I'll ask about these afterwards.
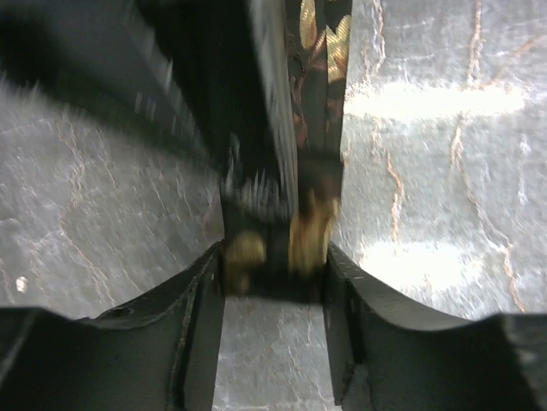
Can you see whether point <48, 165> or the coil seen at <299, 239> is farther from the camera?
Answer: Point <48, 165>
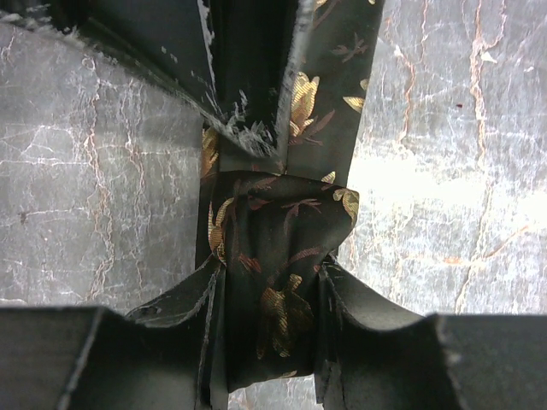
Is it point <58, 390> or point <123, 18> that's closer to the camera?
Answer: Point <58, 390>
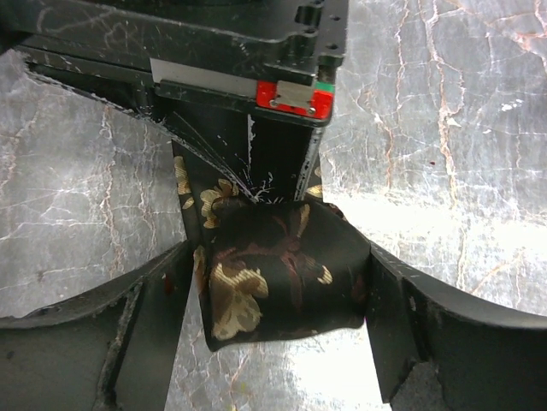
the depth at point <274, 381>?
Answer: 17.2 cm
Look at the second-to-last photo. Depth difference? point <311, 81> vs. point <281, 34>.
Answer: 5.9 cm
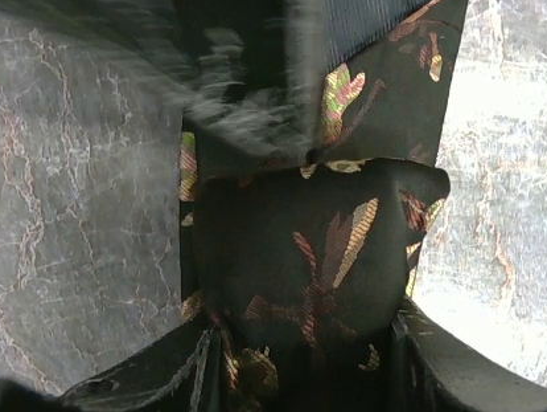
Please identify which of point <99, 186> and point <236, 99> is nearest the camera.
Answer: Point <236, 99>
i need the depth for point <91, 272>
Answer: 16.5 cm
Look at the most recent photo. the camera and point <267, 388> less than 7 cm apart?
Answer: No
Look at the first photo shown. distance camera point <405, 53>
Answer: 14.3 cm
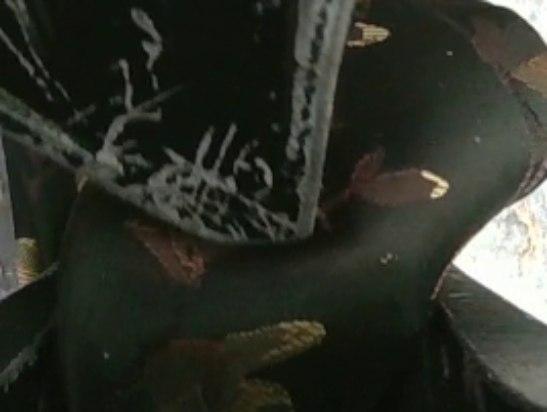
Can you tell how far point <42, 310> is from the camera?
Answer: 10.0 cm
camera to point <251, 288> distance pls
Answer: 8.6 cm
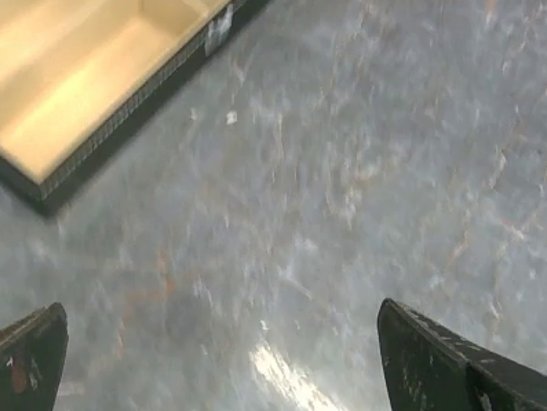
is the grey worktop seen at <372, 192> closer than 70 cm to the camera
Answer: Yes
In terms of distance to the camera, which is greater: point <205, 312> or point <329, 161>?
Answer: Point <329, 161>
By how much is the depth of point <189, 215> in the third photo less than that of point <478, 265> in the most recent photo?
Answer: 23.4 cm
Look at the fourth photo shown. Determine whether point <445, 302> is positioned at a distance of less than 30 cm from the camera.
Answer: Yes
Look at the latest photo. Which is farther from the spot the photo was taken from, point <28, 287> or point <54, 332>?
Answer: Point <28, 287>
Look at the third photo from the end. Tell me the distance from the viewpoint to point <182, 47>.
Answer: 8.6 cm
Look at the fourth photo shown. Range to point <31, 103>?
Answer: 16.0 cm
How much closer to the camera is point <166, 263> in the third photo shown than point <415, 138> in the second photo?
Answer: 5.1 cm
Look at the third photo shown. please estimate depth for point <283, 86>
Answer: 8.4 cm
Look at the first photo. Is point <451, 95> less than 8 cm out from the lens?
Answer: No
